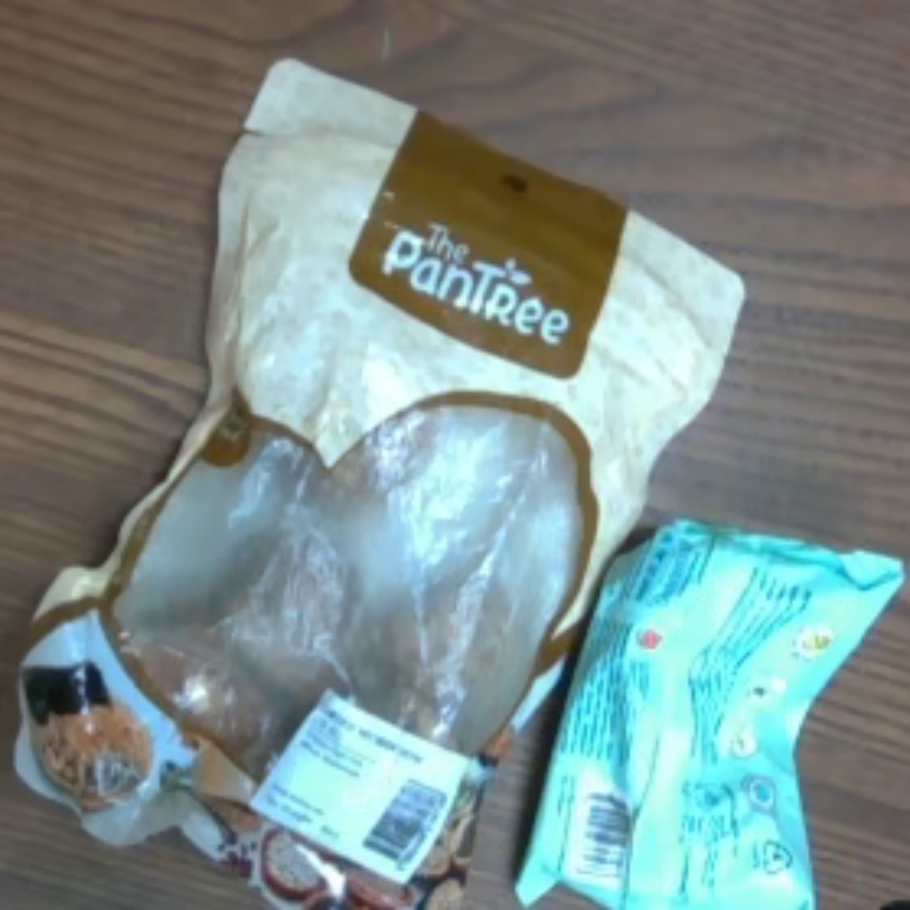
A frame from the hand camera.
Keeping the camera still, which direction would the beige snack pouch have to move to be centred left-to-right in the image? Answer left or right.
right
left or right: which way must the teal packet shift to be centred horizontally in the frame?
left
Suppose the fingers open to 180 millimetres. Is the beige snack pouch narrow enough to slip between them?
yep
